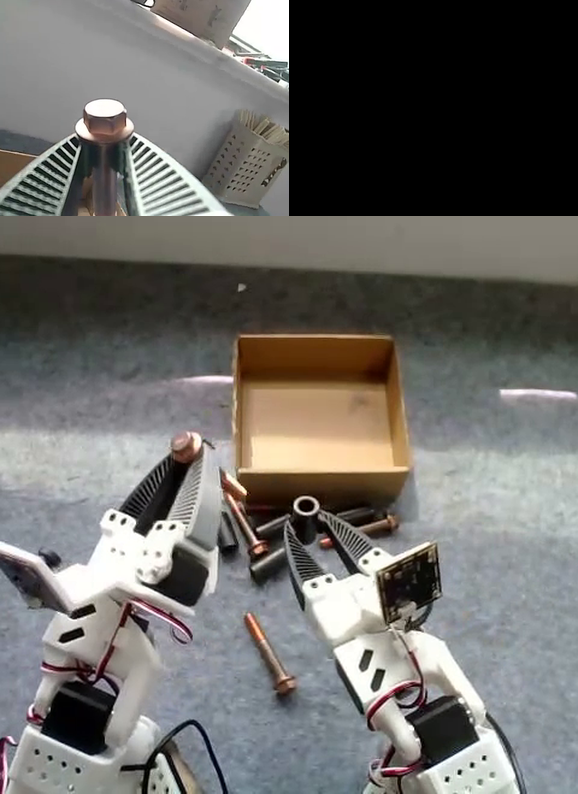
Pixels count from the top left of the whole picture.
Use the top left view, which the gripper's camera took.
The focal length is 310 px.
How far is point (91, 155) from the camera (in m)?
0.12
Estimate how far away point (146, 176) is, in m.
0.10
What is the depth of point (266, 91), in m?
0.64
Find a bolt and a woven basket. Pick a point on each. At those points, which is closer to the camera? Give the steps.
Bolt: at (103, 129), depth ~ 11.8 cm
Woven basket: at (250, 159), depth ~ 61.9 cm
Comparison: 11.8 < 61.9
Closer: bolt
